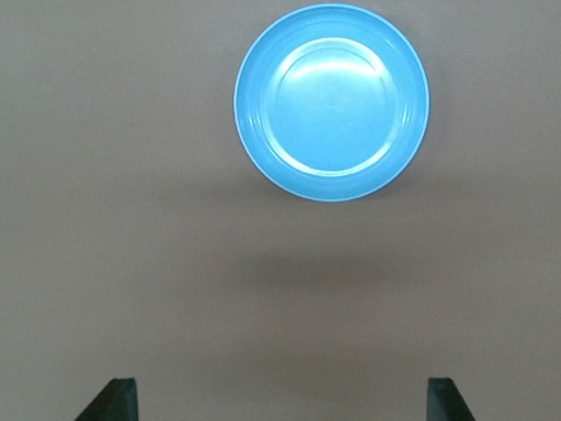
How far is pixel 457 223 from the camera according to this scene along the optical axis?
0.530 meters

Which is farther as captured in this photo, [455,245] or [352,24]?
[455,245]

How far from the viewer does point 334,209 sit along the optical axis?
541 mm

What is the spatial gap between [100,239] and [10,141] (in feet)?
0.474

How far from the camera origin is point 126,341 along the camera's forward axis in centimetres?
60.4

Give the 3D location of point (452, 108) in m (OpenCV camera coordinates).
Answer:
(0.181, -0.108, 0.504)

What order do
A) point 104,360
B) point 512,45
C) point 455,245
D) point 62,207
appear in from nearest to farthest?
point 512,45
point 455,245
point 62,207
point 104,360

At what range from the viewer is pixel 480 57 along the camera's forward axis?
49.0 cm

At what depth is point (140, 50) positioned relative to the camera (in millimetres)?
524

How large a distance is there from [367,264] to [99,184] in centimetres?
31.3

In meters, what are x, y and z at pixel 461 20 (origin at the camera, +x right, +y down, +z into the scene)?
(0.184, -0.193, 0.484)

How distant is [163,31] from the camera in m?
0.517

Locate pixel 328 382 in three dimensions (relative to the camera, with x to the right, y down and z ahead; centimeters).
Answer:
(5.8, 20.6, 58.9)

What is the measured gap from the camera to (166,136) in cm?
54.2

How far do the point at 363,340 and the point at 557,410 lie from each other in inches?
9.97

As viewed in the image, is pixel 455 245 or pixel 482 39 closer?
pixel 482 39

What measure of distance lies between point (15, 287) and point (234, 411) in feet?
0.984

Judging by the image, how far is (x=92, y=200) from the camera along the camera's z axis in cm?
56.8

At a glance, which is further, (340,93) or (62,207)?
(62,207)

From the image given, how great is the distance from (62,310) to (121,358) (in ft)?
0.295

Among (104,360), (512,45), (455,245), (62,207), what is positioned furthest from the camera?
(104,360)

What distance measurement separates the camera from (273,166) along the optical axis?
20.53 inches

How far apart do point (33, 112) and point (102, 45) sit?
4.26 inches
